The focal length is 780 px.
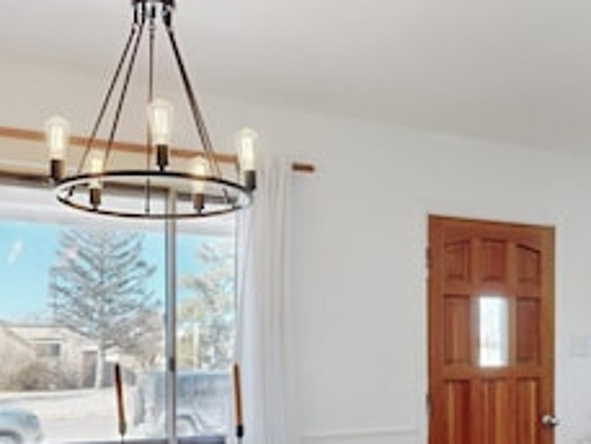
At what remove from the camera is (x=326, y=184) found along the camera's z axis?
3.87 meters

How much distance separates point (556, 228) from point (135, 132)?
2511mm

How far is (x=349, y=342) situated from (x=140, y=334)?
40.6 inches

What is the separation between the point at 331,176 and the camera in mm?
3891

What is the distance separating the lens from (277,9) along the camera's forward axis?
2748 mm

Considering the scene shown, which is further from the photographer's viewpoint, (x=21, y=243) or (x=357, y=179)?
(x=357, y=179)

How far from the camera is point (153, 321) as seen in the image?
3.50 meters

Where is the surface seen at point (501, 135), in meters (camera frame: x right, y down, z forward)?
(1.10, -0.44, 4.31)

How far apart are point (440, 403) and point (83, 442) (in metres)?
1.87

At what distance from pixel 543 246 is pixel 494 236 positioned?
0.36 metres

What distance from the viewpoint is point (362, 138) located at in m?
4.01

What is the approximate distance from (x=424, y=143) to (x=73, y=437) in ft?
7.58

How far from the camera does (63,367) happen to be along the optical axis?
10.8 ft

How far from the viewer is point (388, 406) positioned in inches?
153

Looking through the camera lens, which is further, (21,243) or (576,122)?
(576,122)

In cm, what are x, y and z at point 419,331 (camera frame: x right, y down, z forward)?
(64, 58, 403)

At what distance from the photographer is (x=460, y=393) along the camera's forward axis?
4.13 meters

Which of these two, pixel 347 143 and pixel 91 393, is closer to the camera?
pixel 91 393

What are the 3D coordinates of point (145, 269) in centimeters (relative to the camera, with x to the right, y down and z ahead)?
(-68, 23, 352)

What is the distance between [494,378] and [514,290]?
0.51 meters

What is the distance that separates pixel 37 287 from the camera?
3297 mm
